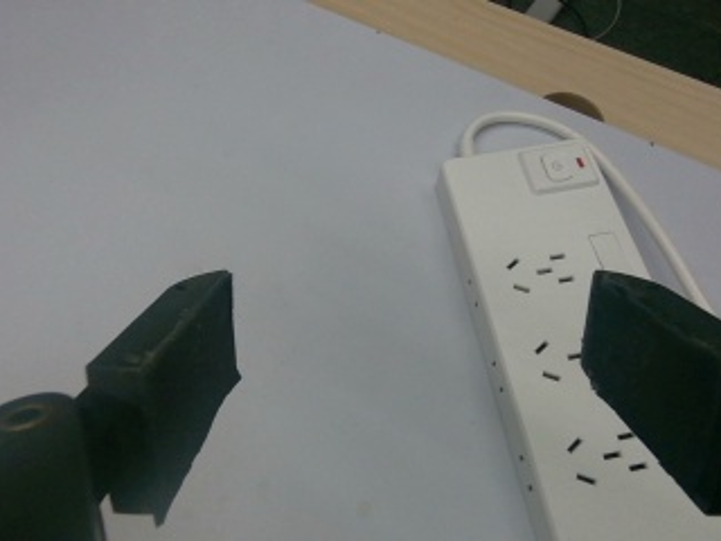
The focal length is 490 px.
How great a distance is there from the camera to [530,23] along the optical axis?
38.3 cm

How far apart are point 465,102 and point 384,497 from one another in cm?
24.3

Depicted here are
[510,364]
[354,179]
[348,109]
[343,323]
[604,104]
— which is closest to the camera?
[510,364]

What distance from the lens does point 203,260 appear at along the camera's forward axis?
27.8 centimetres

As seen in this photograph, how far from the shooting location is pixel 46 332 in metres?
0.261

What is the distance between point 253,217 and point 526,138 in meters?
0.176

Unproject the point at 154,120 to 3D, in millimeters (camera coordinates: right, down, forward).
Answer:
(-136, -99, 322)

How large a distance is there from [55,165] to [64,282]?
0.086m

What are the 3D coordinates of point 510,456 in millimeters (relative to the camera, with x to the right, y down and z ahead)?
(71, 88, 230)

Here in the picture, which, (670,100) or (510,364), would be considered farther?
(670,100)

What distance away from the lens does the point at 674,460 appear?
7.6cm

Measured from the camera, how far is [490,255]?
0.246 metres

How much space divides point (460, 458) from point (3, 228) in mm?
290

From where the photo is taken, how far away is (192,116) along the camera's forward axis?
0.323 meters

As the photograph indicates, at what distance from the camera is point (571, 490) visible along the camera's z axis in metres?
0.201

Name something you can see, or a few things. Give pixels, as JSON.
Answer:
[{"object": "white cord", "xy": [650, 224]}]

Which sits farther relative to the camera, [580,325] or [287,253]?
[287,253]

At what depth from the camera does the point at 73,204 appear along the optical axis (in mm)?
296
